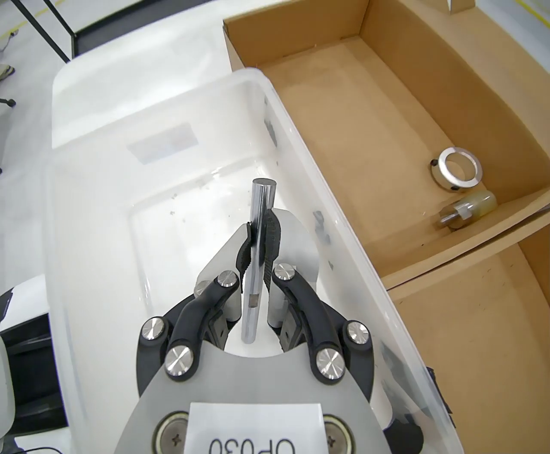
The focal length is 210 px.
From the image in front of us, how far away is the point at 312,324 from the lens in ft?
0.221

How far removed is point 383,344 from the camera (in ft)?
0.416

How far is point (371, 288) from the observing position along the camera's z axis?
0.390 feet

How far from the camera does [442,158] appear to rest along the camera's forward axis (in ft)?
0.708

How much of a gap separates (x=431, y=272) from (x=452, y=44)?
0.251 m

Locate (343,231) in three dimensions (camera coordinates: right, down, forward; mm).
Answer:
(51, 6, 129)

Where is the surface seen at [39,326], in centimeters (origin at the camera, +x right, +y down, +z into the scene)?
(-25.2, 11.9, 22.8)

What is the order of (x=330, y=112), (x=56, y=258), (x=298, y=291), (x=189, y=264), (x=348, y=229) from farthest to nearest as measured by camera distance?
(x=330, y=112), (x=189, y=264), (x=56, y=258), (x=348, y=229), (x=298, y=291)

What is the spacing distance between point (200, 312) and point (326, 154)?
0.229m

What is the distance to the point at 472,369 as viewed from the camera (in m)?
0.169

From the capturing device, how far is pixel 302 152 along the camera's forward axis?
0.149 metres

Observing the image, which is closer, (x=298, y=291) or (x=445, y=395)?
(x=298, y=291)

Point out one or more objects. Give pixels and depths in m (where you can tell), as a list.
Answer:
- clear tub (296, 142)
- rod (260, 202): 0.115 m
- box (408, 51): 0.239 m

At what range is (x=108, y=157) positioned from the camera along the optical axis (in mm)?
190

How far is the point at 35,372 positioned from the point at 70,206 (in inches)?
8.01

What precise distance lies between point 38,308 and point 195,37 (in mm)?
448

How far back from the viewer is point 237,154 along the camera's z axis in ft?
0.832

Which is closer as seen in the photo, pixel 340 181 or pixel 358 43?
pixel 340 181
